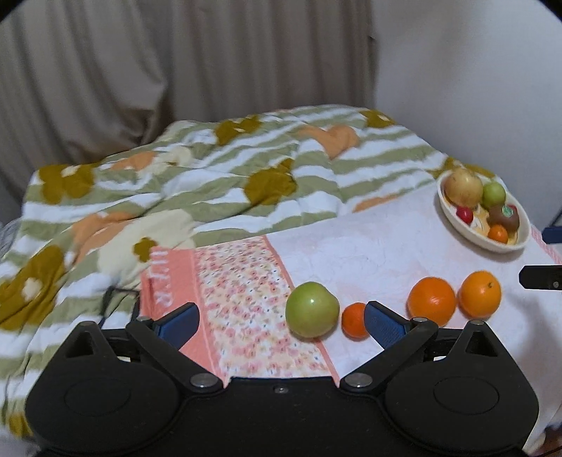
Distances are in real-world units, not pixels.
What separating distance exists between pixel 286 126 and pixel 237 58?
18.94 inches

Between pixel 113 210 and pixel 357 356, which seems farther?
pixel 113 210

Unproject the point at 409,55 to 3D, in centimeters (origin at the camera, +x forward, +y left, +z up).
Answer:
(87.5, -60.0, 88.6)

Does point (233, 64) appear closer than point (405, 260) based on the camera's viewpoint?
No

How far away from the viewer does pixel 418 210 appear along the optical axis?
38.4 centimetres

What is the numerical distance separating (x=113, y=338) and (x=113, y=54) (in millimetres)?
1199

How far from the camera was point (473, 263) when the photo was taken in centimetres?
30.5

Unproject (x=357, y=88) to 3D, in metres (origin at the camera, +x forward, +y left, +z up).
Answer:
(1.292, -0.445, 0.916)

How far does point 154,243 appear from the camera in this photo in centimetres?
60.2

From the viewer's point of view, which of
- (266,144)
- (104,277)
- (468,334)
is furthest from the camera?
(266,144)

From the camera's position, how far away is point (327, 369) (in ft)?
0.784

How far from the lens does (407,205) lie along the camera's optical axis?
400mm

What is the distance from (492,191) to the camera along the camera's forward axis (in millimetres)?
341

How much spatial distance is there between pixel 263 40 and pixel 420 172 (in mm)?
960

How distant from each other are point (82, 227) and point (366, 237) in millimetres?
767

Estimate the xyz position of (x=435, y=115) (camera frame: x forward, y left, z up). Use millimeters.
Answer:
(929, -699, 588)

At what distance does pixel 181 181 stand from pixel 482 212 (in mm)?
800

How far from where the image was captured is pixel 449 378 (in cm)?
5.4

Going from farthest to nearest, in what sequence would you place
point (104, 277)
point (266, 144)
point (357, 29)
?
point (357, 29)
point (266, 144)
point (104, 277)

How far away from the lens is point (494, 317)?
0.802 feet

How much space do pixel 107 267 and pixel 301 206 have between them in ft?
1.672

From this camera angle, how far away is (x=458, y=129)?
843 mm

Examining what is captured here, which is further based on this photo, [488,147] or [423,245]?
[488,147]
